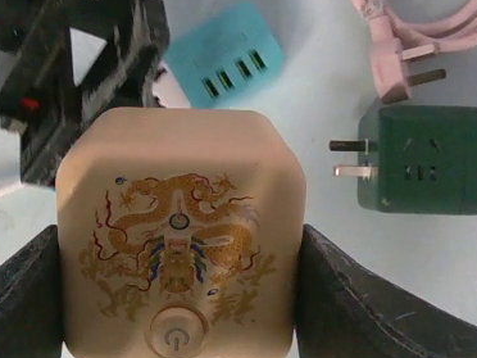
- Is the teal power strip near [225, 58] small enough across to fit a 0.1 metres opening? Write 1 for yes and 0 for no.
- 1
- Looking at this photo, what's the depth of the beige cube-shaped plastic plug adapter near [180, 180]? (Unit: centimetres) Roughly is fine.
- Around 12 centimetres.
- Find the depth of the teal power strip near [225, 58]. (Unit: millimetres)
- Around 321 millimetres.
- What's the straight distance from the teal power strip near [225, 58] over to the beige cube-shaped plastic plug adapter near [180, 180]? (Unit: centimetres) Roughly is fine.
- Around 21 centimetres.
